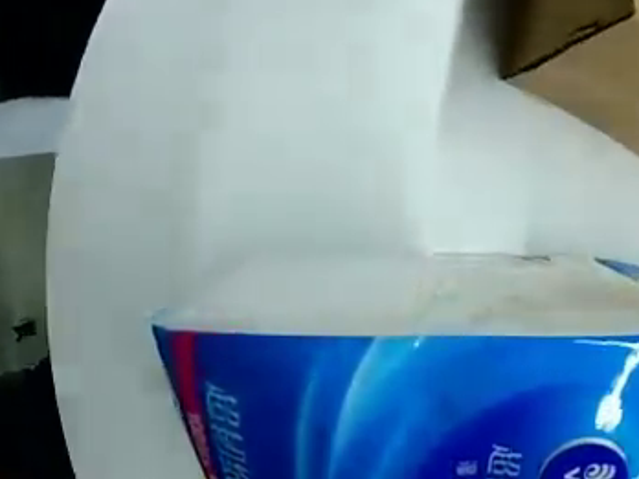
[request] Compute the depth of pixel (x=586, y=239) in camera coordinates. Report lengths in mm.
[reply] Somewhere near 178 mm.
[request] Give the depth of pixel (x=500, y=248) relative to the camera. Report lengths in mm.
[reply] Estimated at 173 mm.
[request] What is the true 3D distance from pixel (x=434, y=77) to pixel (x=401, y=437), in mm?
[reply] Around 166 mm.
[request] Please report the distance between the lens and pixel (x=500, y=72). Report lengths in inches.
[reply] About 6.8 in.
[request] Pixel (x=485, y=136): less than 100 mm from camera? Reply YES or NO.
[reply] NO
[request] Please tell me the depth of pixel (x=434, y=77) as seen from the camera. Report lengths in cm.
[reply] 17.0 cm.
